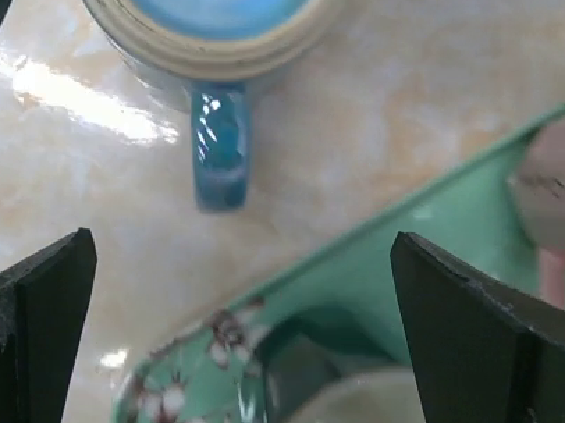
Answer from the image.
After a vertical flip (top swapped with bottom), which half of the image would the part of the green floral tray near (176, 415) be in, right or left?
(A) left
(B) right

A

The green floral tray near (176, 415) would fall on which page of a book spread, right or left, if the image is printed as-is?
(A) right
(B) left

B

